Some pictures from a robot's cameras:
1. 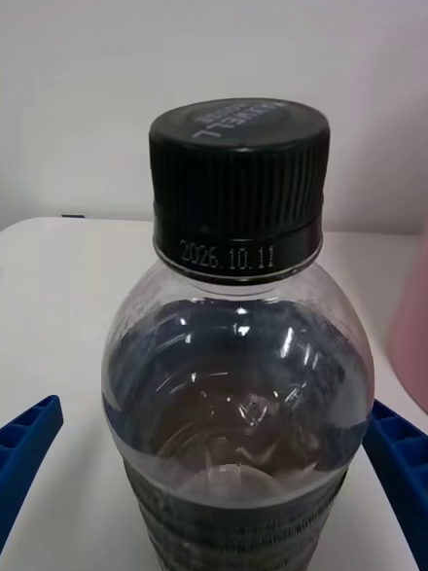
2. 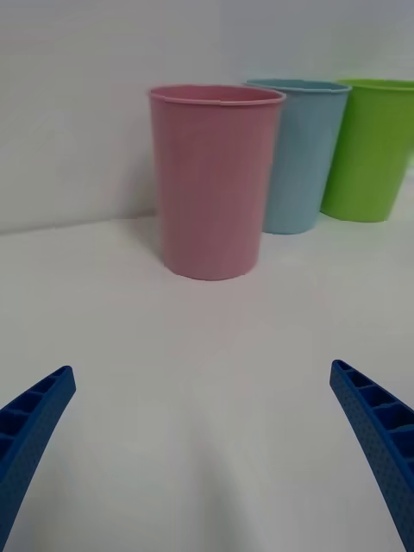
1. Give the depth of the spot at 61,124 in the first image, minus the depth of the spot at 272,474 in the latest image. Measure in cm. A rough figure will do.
12
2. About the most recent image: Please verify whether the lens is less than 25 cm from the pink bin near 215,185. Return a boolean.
False
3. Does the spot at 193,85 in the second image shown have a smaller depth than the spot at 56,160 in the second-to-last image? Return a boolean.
False
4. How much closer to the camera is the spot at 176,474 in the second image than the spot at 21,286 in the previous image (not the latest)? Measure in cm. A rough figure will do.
9
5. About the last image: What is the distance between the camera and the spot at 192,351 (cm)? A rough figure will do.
35
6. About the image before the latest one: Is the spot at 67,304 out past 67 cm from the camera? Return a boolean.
False
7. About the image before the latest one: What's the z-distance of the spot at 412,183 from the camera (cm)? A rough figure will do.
35
